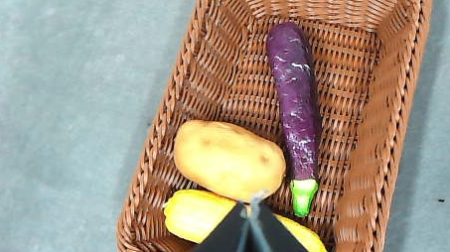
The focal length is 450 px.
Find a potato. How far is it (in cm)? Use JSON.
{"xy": [228, 159], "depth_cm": 34.2}
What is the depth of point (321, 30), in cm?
43.5
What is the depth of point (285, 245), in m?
0.099
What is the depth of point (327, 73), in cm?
42.2
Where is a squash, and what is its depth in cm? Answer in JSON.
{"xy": [203, 215], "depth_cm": 34.8}
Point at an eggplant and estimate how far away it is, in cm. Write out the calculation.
Position in the image: (295, 111)
Edge pixels: (284, 23), (312, 201)
Apparent size = √((312 − 284)² + (201 − 23)²) = 180 px
Real size ≈ 15.6 cm
Depth = focal length × real size ÷ apparent size = 450 × 15.6 ÷ 180 = 39.0 cm
